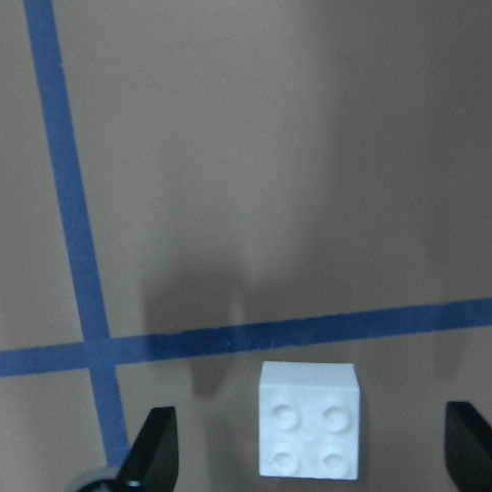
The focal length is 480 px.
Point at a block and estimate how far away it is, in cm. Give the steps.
Position in the image: (310, 436)
Edge pixels: (258, 419), (360, 422)
Size in the image = √((360 - 258)² + (422 - 419)²) = 102 px
True size ≈ 3.2 cm
Depth = focal length × true size / size in the image = 480 × 3.2 / 102 = 15.1 cm
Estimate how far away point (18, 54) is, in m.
0.160
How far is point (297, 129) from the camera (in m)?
0.159
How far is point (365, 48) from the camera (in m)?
0.154
